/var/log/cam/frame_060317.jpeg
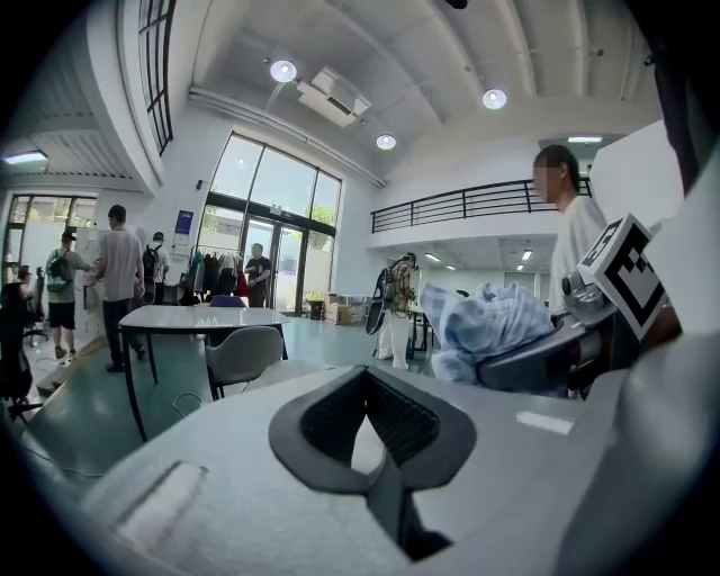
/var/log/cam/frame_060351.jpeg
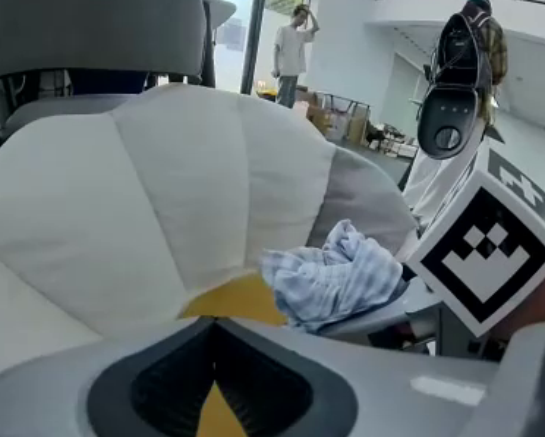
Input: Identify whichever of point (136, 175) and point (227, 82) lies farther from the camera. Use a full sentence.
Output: Comparing point (227, 82) and point (136, 175), the more distant object is point (227, 82).
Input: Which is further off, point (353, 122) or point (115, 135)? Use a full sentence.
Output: From the camera's viewpoint, the farther of point (353, 122) and point (115, 135) is point (353, 122).
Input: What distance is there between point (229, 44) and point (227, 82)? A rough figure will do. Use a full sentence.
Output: The vector from point (229, 44) to point (227, 82) has a length of 0.6 m.
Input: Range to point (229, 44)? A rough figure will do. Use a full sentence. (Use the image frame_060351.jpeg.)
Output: Judging by eye, point (229, 44) is 2.8 m from the camera.
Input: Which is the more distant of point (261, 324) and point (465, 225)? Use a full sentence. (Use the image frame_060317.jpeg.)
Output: Of point (261, 324) and point (465, 225), the more remote from the camera is point (465, 225).
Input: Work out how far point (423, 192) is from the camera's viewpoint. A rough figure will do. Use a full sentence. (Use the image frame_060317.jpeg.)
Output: Seen from the camera, point (423, 192) lies at a depth of 4.2 m.
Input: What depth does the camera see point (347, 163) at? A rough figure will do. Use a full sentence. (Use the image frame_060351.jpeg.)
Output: The range from the camera to point (347, 163) is 0.5 m.
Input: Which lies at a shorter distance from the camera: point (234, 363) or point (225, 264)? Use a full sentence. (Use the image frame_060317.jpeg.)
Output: Of point (234, 363) and point (225, 264), the one in front from the camera's view is point (234, 363).
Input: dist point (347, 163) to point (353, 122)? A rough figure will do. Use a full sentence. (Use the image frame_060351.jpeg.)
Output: The segment joining point (347, 163) and point (353, 122) has a length of 4.0 m.
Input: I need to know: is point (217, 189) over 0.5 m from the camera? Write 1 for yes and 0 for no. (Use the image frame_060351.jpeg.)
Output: 0
